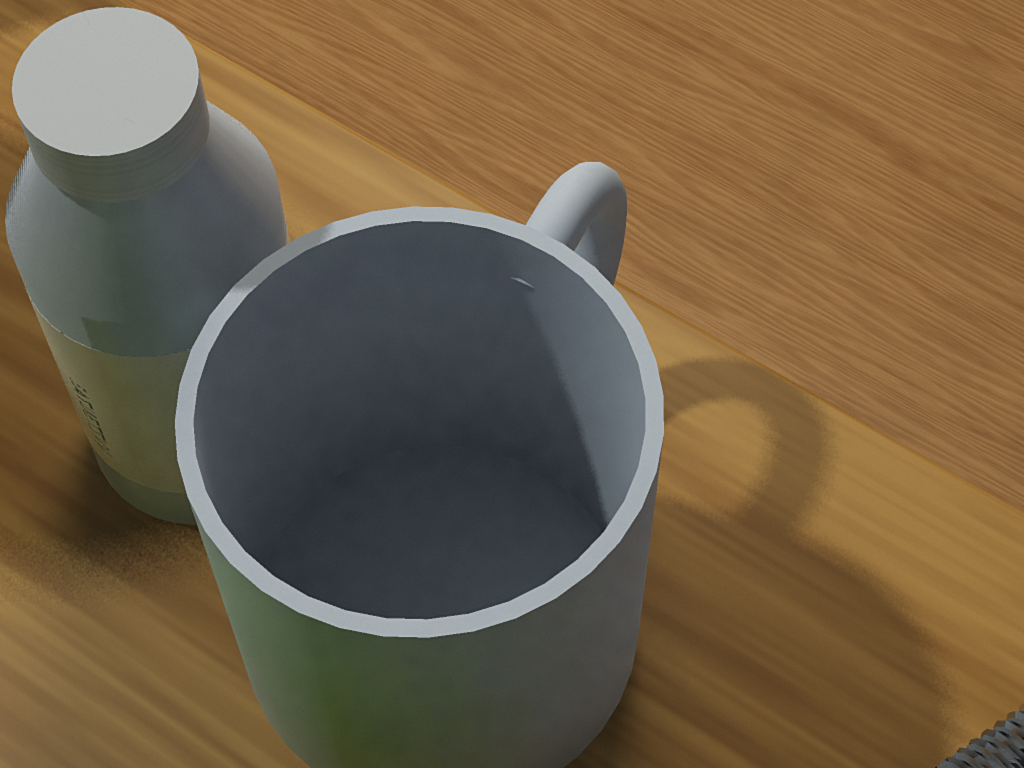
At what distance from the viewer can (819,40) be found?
4.220 feet

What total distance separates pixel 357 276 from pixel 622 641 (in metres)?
0.08

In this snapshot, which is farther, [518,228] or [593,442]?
[593,442]

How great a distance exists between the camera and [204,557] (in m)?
0.41

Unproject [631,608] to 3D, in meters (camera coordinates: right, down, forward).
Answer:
(0.021, 0.040, 0.356)

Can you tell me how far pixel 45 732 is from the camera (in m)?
0.39

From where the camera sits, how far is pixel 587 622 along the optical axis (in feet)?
1.09

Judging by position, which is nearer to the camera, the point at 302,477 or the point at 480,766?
the point at 480,766

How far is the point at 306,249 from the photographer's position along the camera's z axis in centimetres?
34.3

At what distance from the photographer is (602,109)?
1.26m

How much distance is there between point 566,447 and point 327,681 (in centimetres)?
8.4

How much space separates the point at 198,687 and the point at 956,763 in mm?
147

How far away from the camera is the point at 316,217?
1.481ft

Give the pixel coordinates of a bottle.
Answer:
[132, 229]

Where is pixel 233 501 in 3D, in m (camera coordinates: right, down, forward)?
(-0.051, 0.022, 0.369)

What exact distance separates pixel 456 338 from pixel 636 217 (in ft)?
2.79

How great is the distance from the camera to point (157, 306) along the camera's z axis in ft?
1.12

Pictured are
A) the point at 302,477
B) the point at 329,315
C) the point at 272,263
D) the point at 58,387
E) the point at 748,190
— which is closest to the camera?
the point at 272,263
